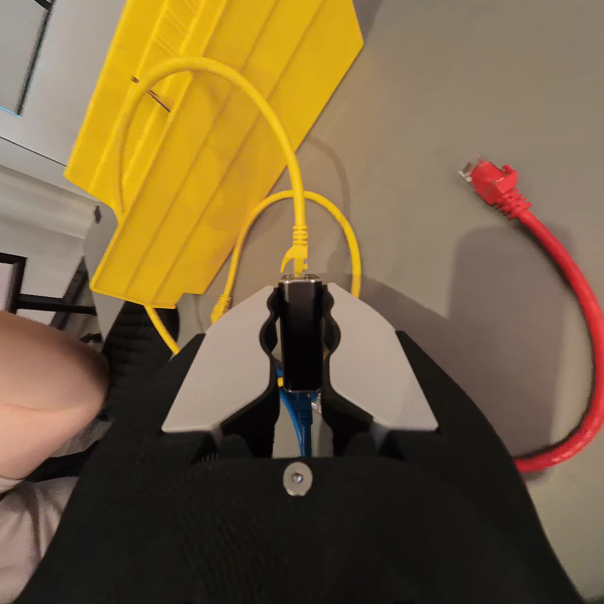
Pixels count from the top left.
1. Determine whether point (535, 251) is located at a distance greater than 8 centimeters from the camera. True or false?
true
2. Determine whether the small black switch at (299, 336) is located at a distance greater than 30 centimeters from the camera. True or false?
false
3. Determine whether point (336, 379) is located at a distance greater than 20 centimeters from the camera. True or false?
false
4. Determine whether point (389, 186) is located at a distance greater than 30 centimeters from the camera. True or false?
false
